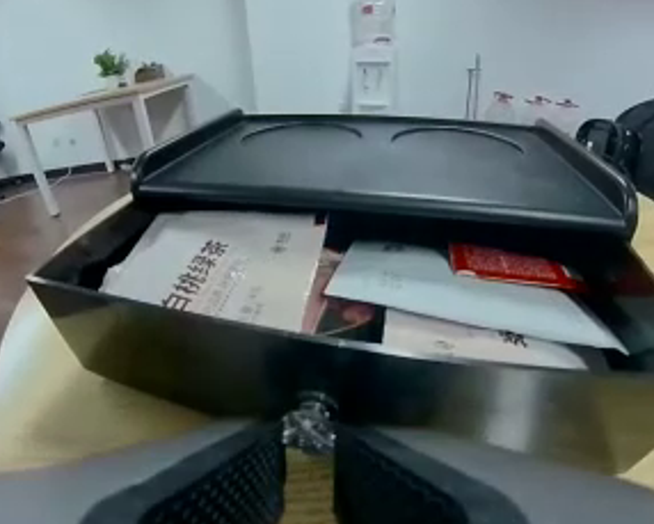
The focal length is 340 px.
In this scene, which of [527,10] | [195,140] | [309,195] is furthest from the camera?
[527,10]

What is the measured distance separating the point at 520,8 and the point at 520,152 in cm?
304.3

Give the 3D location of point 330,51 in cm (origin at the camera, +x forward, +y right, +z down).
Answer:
(225.9, 4.0, -151.7)

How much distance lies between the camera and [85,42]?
86.71 inches

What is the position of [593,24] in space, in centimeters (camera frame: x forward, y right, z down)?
(210.4, 221.0, -190.8)

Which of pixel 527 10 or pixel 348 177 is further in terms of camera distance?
pixel 527 10

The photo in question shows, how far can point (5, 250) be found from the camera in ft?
5.545

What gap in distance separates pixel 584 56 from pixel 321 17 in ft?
7.156

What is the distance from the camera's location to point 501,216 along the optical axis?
0.449 feet

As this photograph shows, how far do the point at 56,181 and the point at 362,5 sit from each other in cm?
308.5

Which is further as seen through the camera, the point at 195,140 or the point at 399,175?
the point at 195,140

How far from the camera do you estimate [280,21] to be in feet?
6.964

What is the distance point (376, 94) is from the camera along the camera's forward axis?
2.292m

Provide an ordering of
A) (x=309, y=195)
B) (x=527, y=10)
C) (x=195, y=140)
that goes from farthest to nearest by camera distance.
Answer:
(x=527, y=10), (x=195, y=140), (x=309, y=195)

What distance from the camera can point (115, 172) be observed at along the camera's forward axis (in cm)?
274.8

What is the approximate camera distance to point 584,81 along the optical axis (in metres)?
2.360

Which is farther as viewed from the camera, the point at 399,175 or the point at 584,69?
the point at 584,69

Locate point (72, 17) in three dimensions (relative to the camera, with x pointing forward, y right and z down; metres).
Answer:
(2.067, -2.099, -2.044)

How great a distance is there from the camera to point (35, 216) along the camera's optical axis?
2.079m

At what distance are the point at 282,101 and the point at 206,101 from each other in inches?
26.59

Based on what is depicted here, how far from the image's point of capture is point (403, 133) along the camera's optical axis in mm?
207

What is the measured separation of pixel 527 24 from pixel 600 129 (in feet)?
6.687

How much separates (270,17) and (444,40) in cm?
130.9
